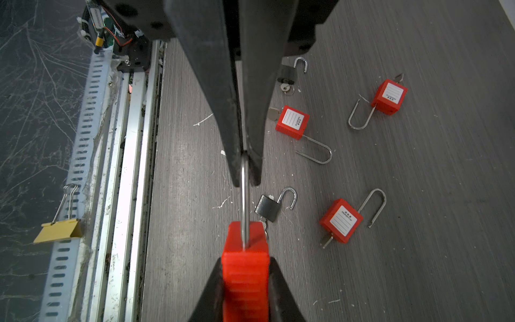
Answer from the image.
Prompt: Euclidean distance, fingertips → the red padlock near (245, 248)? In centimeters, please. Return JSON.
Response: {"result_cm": 2.2}

